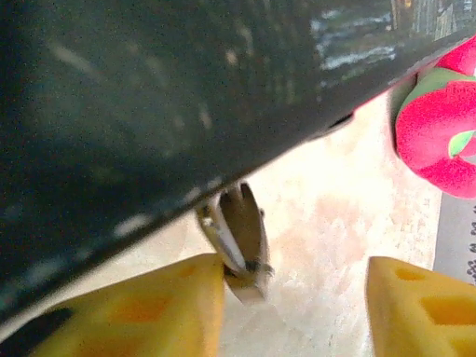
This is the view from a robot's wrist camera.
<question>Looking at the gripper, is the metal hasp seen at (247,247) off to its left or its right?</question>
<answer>For the metal hasp seen at (247,247), it's left.</answer>
